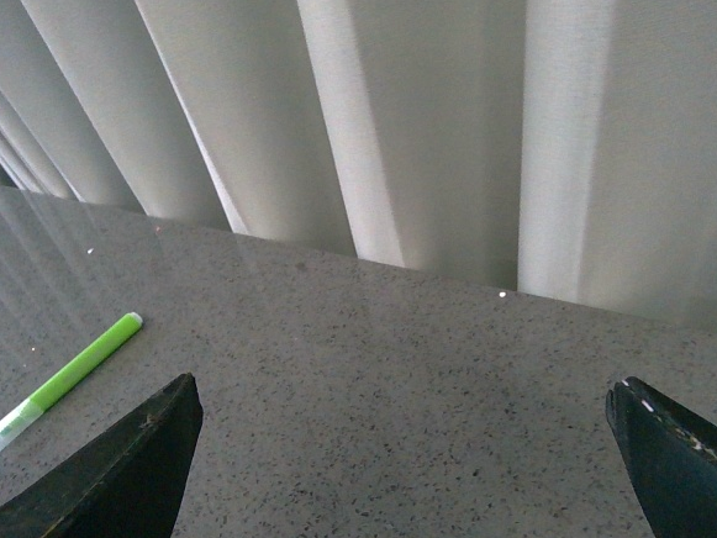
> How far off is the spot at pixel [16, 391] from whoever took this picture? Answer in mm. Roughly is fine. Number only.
390
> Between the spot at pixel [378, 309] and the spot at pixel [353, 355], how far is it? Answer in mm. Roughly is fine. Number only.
50
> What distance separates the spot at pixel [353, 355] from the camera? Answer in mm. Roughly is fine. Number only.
350
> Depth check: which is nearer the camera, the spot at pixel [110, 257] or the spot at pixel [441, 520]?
spot at pixel [441, 520]
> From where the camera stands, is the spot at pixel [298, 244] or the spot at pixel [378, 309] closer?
spot at pixel [378, 309]
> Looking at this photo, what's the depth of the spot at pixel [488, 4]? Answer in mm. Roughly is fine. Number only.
302
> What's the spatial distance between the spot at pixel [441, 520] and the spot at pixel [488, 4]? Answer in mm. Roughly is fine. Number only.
297
